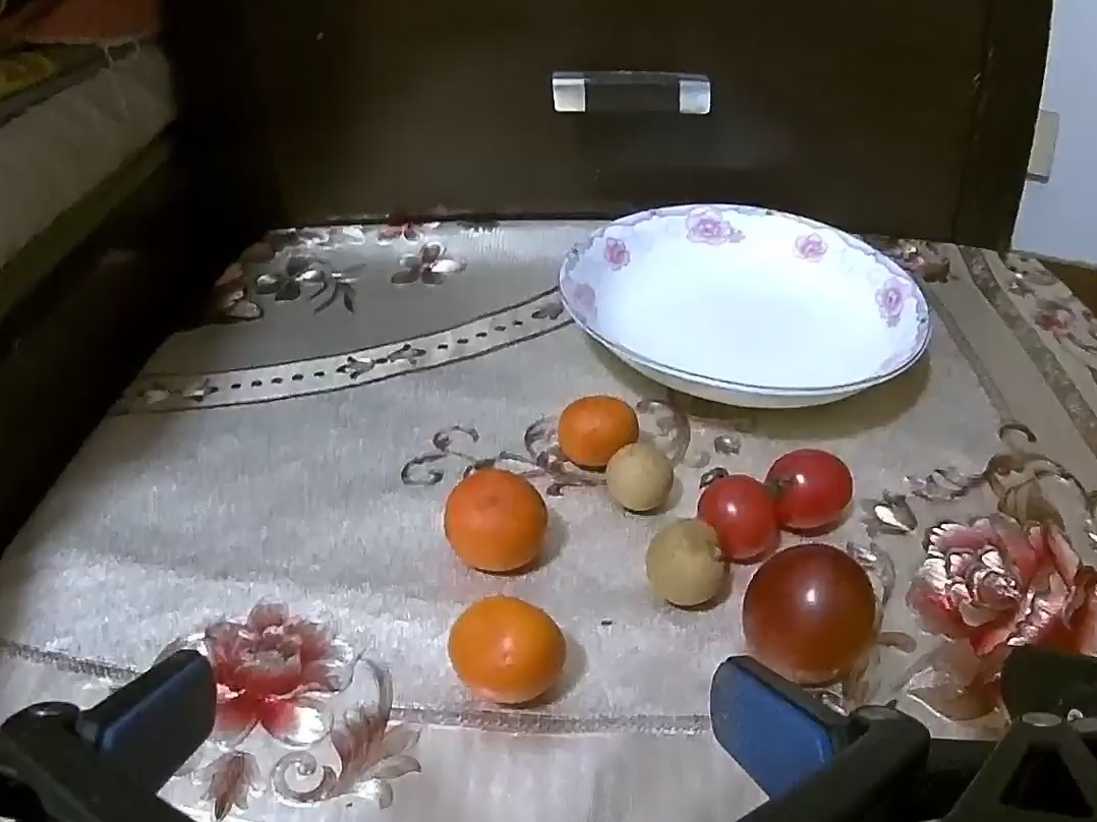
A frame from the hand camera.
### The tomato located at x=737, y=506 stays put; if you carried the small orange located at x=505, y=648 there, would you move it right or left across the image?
right

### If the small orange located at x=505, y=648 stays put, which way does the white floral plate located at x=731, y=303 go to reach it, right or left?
left

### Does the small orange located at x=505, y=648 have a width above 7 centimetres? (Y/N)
N

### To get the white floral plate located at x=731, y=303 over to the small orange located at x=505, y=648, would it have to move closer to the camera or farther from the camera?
closer

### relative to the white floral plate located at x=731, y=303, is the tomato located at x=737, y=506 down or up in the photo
down

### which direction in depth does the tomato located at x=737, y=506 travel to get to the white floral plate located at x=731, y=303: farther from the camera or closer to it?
farther

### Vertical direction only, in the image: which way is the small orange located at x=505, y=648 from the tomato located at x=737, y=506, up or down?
down

